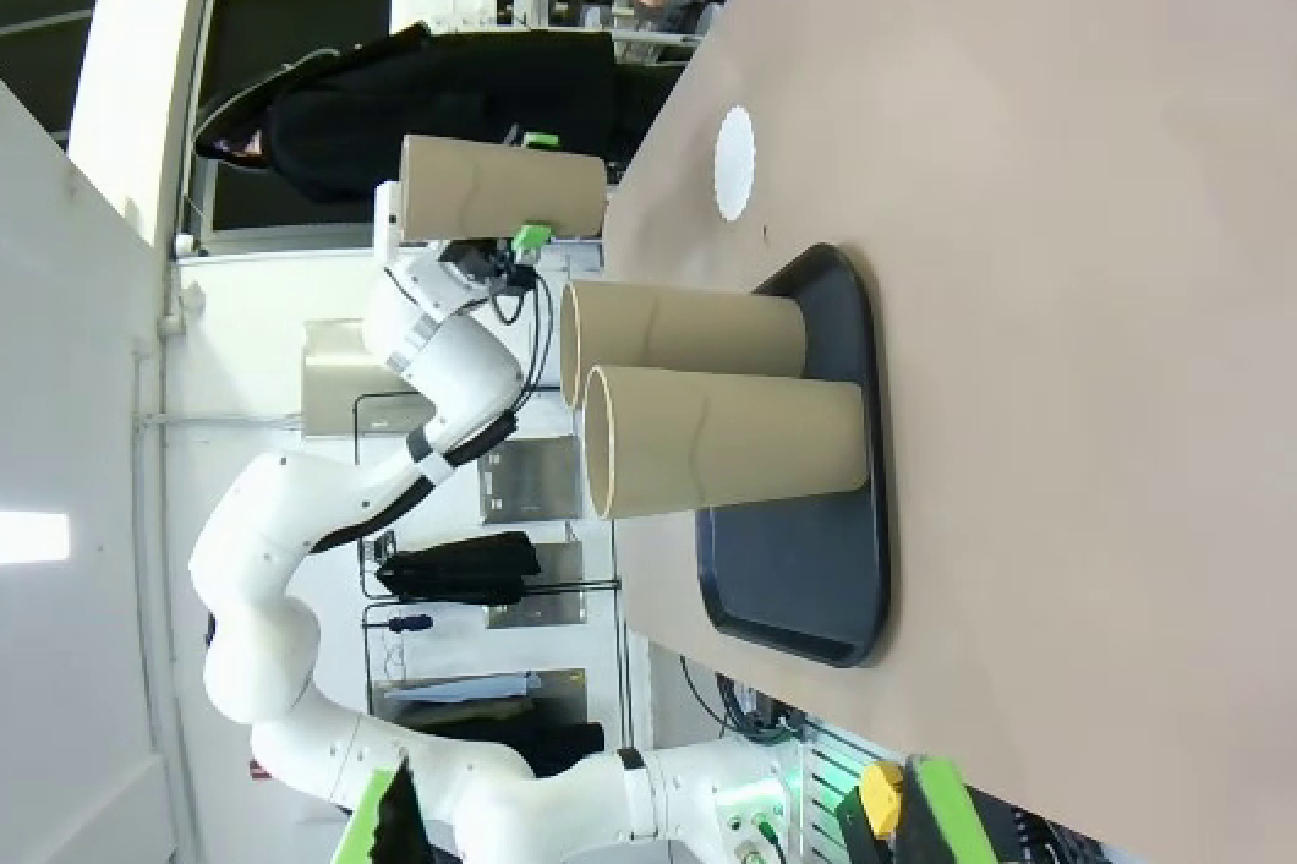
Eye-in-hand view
Operator: What's the spatial distance between the cup located at (461, 187) and the gripped matte khaki-tan tapered tumbler located at (674, 439)? Give it in cm.
Robot: 33.1 centimeters.
Operator: Measure longest side of the gripped matte khaki-tan tapered tumbler located at (674, 439). Give it in cm.
Robot: 16.7 centimeters.
Operator: The gripped matte khaki-tan tapered tumbler located at (674, 439): how wide? Give it in cm.
Robot: 7.2 centimeters.
Operator: Estimate how far from the lens the gripped matte khaki-tan tapered tumbler located at (674, 439) is. Give it in cm.
Robot: 45.6 centimeters.
